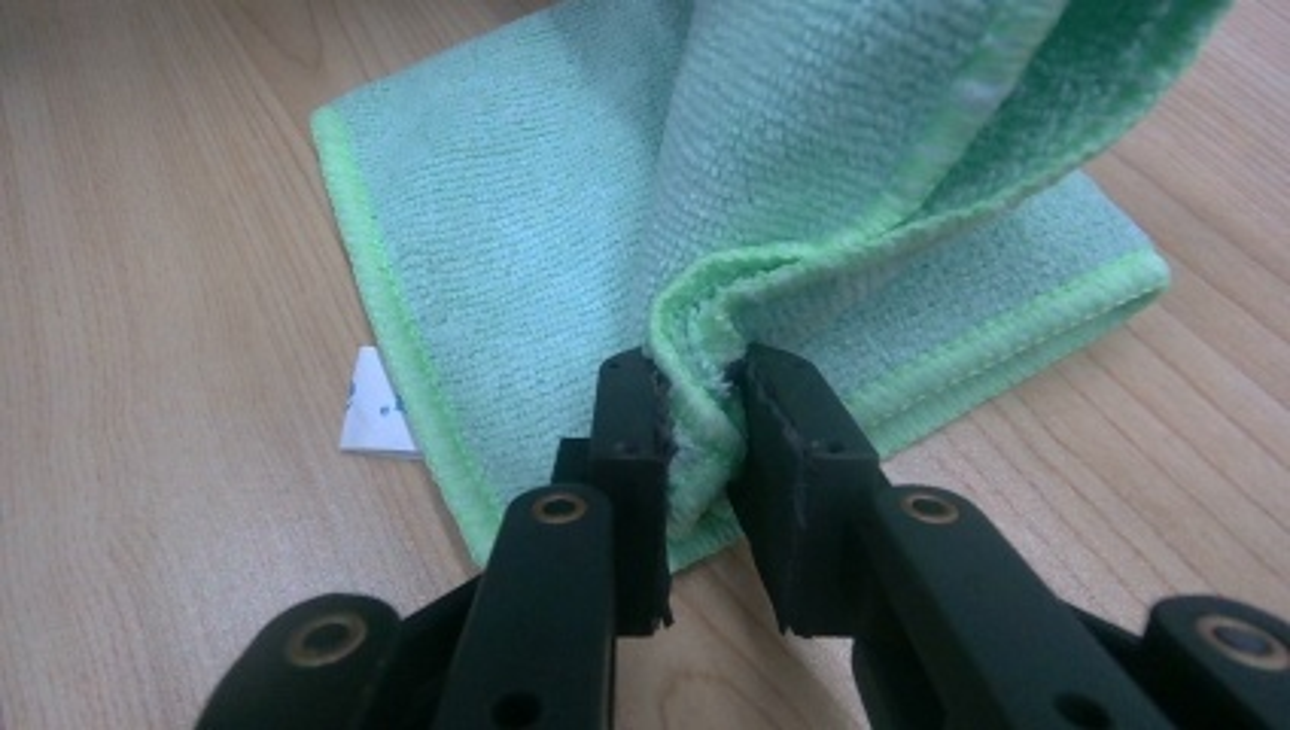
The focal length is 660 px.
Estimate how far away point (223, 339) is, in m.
0.140
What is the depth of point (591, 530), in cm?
6.4
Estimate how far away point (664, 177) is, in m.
0.104
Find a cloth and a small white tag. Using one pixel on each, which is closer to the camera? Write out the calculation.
Cloth: at (683, 174), depth ≈ 10.0 cm
Small white tag: at (372, 433), depth ≈ 12.7 cm
Depths: 10.0 < 12.7
Closer to the camera: cloth
